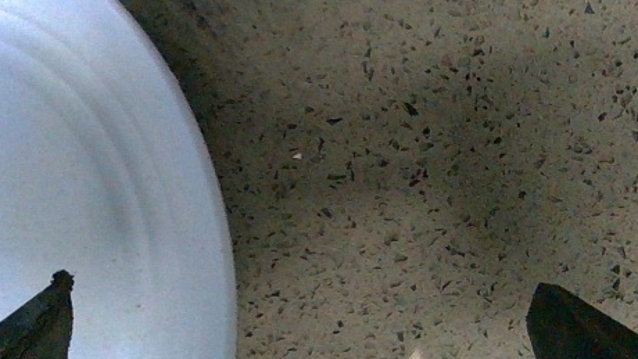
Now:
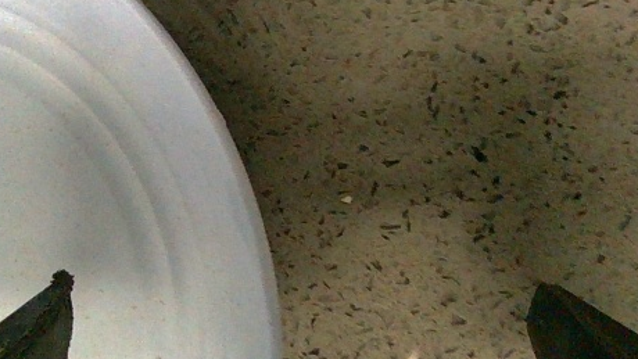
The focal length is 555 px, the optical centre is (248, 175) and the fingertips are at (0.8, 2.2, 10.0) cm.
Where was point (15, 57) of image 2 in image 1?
[11, 51]
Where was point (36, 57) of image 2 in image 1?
[29, 51]
